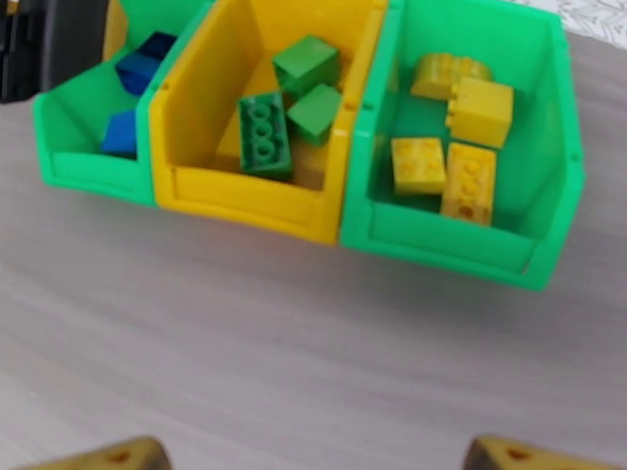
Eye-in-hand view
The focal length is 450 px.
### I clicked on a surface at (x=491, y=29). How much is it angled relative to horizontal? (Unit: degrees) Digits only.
87

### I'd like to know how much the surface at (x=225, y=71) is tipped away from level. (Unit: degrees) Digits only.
89

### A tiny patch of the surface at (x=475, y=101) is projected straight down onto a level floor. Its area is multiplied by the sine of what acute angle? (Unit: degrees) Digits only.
88

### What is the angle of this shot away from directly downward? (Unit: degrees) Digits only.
25

